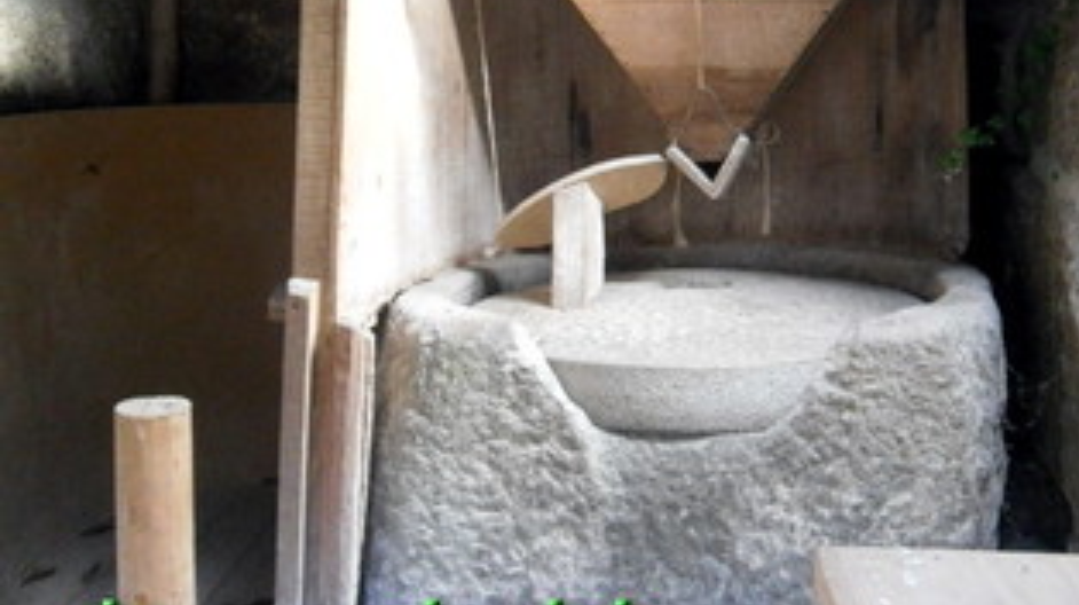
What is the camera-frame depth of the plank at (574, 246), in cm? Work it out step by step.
Opposite edges: (579, 182), (576, 308)
True size parallel to the image plane ≈ 33.8 cm
Size in the image = √((579 - 576)² + (308 - 182)²) = 126 px
Focal length ≈ 1390 px
Distance = focal length · true size / size in the image = 1390 · 33.8 / 126 = 372.9 cm
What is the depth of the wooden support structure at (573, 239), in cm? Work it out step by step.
Opposite edges: (577, 183), (576, 308)
True size parallel to the image plane ≈ 33.5 cm
Size in the image = √((577 - 576)² + (308 - 183)²) = 125 px
Distance = focal length · true size / size in the image = 1390 · 33.5 / 125 = 372.5 cm
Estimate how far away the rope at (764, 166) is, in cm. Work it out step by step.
Opposite edges: (767, 123), (760, 234)
True size parallel to the image plane ≈ 29.5 cm
Size in the image = √((767 - 760)² + (234 - 123)²) = 111 px
Distance = focal length · true size / size in the image = 1390 · 29.5 / 111 = 369.4 cm
